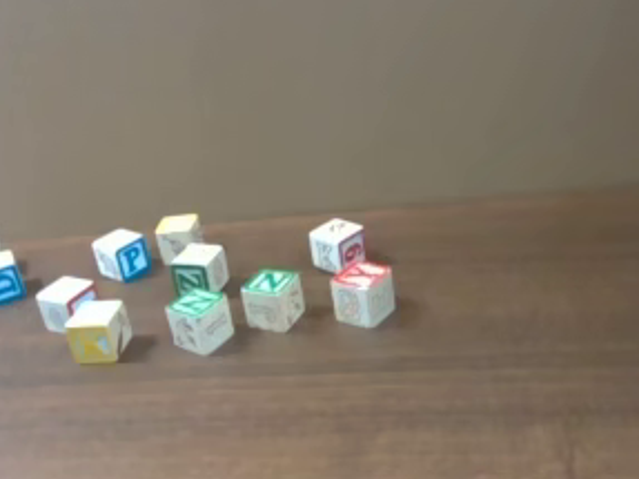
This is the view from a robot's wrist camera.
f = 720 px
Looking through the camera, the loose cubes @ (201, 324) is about 18.1 in away.
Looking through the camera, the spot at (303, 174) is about 25.0 in away.
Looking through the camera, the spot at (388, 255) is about 21.8 in away.
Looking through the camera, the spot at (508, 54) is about 22.6 in away.
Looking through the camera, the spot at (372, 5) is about 22.3 in away.
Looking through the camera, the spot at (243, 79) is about 23.7 in away.
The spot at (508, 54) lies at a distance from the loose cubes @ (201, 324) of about 12.7 in.
